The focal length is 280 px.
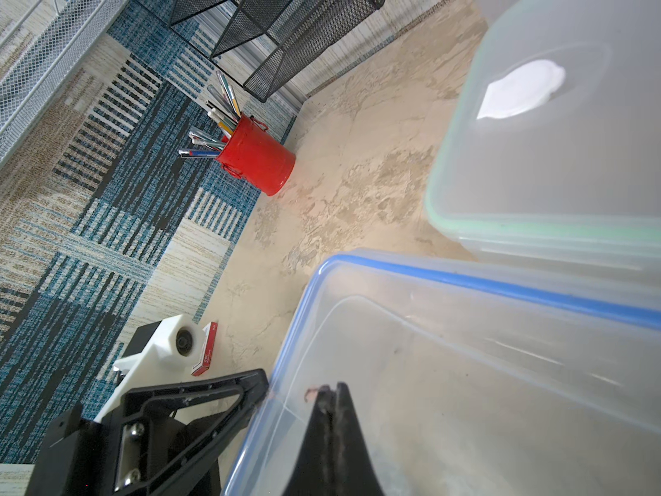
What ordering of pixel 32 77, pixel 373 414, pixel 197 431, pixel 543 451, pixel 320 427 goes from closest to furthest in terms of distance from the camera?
pixel 320 427
pixel 543 451
pixel 197 431
pixel 373 414
pixel 32 77

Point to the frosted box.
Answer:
(583, 150)

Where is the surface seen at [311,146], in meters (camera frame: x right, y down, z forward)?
(-0.036, -0.178, 0.527)

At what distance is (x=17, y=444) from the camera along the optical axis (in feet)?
1.588

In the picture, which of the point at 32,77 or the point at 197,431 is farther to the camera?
the point at 32,77

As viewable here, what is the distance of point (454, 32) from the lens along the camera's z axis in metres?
0.350

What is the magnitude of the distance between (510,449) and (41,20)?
0.794m

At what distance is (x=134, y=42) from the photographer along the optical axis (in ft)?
1.796

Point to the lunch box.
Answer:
[541,299]

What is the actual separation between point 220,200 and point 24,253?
337 millimetres

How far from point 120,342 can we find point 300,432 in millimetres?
514

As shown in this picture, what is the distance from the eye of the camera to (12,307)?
0.475 meters

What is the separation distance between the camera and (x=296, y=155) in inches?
22.22

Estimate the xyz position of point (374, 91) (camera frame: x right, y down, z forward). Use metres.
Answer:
(0.070, -0.231, 0.440)

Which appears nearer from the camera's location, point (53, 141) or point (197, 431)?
point (197, 431)

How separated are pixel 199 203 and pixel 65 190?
221 millimetres

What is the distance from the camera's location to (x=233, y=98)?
498 mm

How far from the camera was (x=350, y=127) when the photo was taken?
44.5 cm

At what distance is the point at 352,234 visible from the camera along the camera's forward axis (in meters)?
0.322
